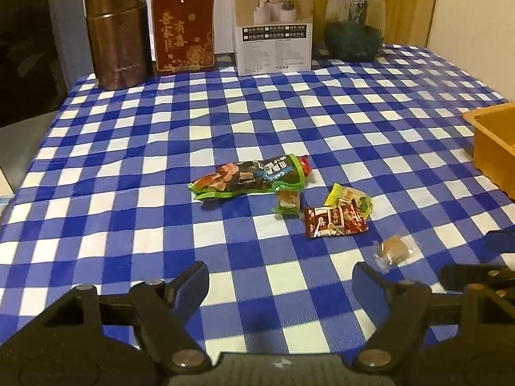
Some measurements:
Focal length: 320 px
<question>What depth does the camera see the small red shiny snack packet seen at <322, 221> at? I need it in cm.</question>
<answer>27.2cm</answer>
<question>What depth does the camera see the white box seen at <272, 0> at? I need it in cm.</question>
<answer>44.1cm</answer>
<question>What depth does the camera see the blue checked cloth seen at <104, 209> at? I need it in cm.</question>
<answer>27.5cm</answer>
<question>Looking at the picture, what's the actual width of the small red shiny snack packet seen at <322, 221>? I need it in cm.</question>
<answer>2.6cm</answer>
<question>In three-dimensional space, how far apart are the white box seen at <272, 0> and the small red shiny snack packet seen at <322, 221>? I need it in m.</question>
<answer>0.372m</answer>
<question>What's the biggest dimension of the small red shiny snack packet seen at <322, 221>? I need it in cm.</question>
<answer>5.1cm</answer>
